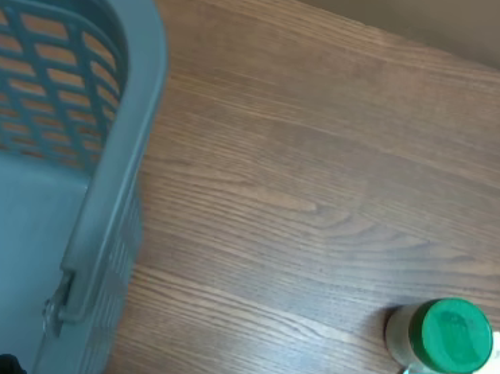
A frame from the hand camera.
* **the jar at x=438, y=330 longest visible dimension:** 10cm.
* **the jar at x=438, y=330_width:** 6cm.
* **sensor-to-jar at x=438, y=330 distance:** 38cm.
